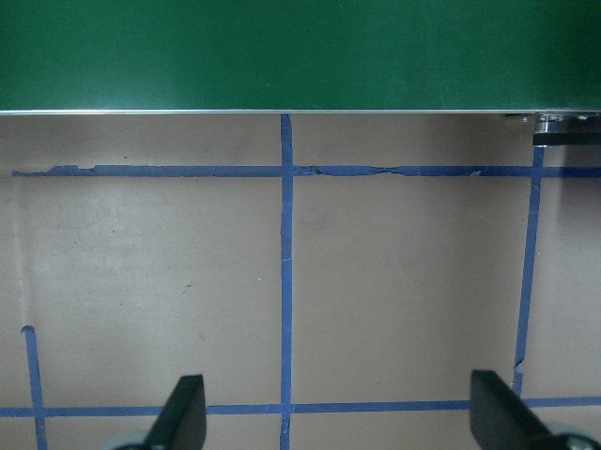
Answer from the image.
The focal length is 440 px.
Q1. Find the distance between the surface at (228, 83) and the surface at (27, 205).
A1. 23.3 cm

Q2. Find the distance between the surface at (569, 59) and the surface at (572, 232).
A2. 17.9 cm

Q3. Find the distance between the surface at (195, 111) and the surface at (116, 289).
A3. 20.4 cm

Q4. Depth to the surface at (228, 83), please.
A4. 32.2 cm

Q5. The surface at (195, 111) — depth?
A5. 32.2 cm

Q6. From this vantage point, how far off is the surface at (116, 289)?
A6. 42.2 cm

